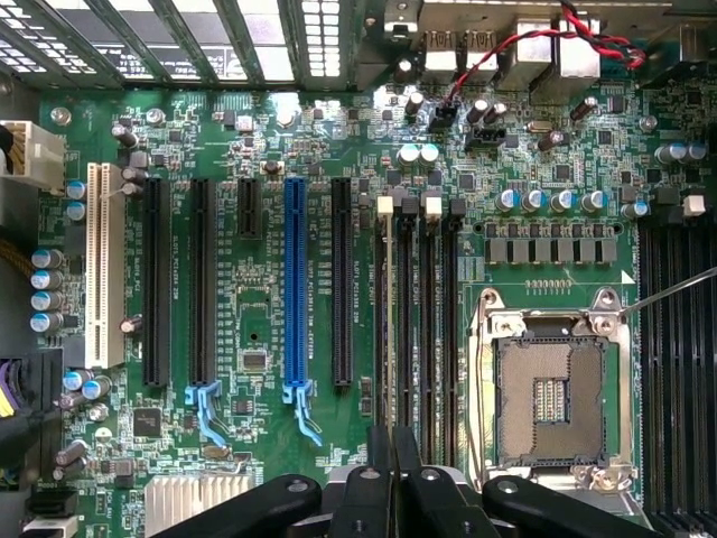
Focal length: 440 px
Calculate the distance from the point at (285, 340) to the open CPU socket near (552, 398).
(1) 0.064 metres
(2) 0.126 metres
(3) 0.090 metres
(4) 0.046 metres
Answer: 2
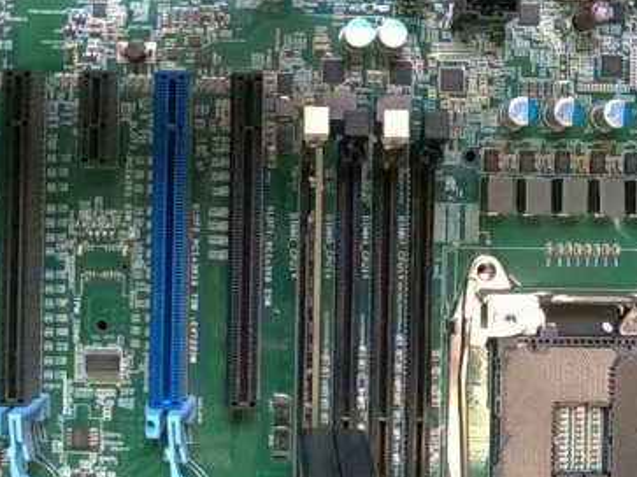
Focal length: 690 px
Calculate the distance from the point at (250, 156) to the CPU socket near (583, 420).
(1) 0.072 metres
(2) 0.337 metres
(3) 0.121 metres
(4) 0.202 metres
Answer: 3
